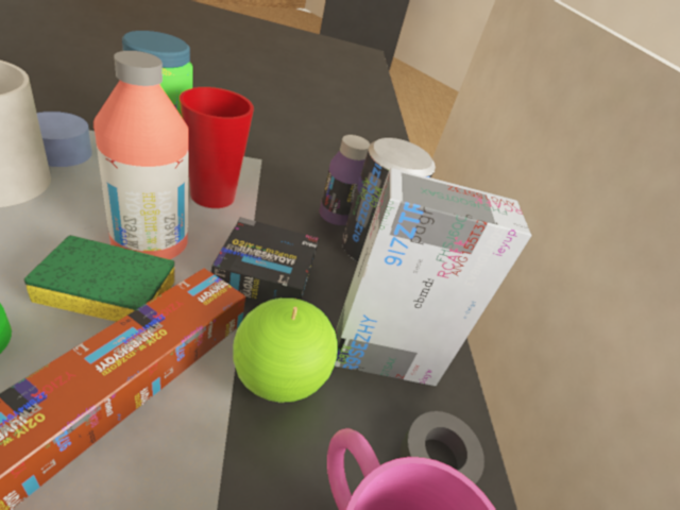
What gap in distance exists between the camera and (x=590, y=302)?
58.2 centimetres

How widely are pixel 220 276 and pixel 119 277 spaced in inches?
2.99

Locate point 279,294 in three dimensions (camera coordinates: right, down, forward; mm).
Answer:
(-53, 35, 390)

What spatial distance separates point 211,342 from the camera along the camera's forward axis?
34.4 centimetres

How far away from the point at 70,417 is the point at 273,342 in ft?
0.39

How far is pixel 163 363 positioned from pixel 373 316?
14.6 cm

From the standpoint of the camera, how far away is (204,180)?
45.4cm

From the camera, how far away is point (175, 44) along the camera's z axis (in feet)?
1.49

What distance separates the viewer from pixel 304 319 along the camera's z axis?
0.30 m

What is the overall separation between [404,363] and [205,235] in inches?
9.21

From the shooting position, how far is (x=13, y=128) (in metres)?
0.39

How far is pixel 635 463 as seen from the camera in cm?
47.5

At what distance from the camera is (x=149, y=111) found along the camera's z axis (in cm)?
32.7

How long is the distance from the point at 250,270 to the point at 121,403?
5.58 inches

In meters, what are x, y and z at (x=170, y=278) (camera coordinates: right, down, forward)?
(-0.142, 0.020, 0.377)

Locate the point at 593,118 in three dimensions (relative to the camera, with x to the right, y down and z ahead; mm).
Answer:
(377, -203, 633)

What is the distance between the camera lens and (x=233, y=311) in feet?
1.14
